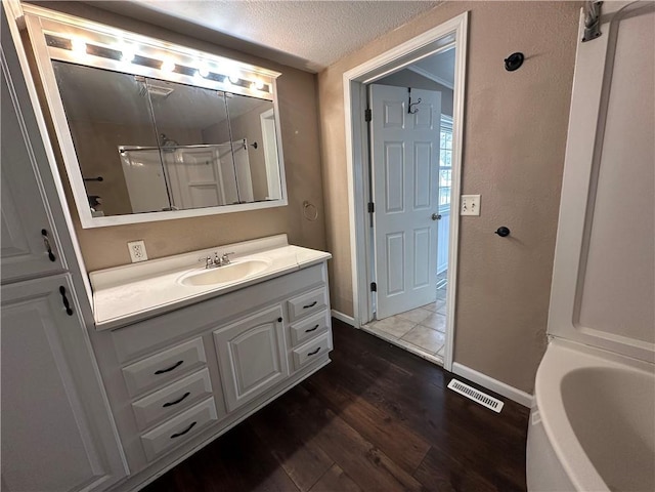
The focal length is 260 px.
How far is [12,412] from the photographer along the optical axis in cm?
82

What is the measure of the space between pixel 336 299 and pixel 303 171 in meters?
1.22

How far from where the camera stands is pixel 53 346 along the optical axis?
2.85ft

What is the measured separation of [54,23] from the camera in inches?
45.9

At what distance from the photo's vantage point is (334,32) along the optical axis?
5.10 ft

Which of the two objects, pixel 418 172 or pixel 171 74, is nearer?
pixel 171 74

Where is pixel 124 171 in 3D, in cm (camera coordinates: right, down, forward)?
(-108, -39, 137)

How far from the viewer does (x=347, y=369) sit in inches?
71.7

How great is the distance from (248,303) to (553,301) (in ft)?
4.75

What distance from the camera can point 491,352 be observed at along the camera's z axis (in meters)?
1.52

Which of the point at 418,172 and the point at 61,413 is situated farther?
the point at 418,172

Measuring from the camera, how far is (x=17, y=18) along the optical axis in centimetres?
111

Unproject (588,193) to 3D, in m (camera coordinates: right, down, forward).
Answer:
(1.04, -0.21, 1.03)

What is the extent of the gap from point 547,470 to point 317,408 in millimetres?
1070

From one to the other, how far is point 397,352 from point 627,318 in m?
1.27

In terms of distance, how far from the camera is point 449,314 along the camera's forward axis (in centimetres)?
165

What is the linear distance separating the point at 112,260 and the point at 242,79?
4.51ft

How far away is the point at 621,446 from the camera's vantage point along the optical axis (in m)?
0.91

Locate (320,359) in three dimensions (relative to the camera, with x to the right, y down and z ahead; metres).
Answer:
(-0.05, 0.80, 1.84)

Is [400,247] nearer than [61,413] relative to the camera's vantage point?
No

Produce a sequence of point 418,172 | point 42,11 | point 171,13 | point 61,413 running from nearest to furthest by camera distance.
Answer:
point 61,413 → point 42,11 → point 171,13 → point 418,172

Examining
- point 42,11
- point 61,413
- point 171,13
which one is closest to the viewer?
point 61,413

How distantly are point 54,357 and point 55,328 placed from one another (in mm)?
100
